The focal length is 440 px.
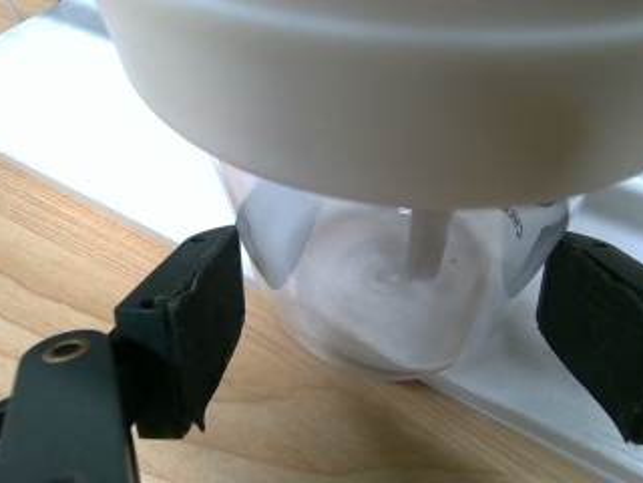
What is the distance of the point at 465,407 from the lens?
12.7 cm

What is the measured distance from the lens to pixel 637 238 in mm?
137

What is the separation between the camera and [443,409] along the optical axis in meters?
0.13

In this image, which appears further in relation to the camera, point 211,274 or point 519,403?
point 519,403

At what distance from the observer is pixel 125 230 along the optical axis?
176 mm

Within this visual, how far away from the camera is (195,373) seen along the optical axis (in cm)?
7.5

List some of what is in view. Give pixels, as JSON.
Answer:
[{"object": "clear container", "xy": [362, 302]}, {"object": "wide pale lid", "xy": [433, 91]}]

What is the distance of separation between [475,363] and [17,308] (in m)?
0.15

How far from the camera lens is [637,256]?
0.13m

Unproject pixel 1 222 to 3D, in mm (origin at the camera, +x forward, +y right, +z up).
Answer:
(184, -127, 8)

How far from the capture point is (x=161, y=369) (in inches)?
2.75

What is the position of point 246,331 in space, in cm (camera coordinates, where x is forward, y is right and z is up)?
(14.7, -2.5, -3.0)

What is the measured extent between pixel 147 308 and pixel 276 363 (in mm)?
78

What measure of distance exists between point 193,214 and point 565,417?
0.431 ft

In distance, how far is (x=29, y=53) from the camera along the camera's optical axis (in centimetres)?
22.7

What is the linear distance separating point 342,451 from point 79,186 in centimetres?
13.4

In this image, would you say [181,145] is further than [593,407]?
Yes

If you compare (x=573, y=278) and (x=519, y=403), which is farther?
(x=519, y=403)
